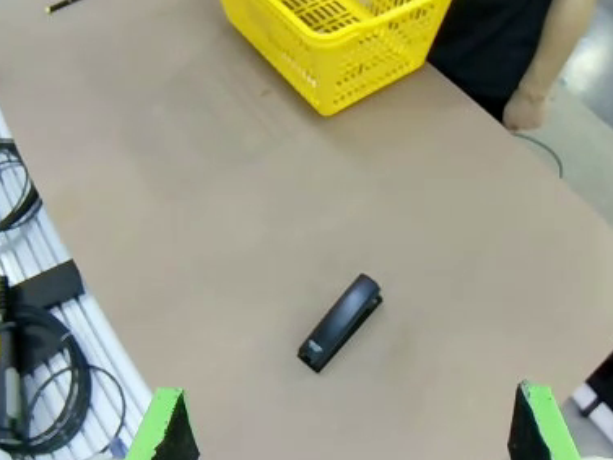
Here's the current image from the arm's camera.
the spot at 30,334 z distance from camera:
0.822 m.
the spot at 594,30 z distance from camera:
2.245 m.
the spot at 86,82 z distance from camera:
0.888 m.
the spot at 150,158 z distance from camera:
0.805 m.
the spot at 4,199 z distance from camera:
0.957 m.
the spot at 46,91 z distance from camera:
0.882 m.
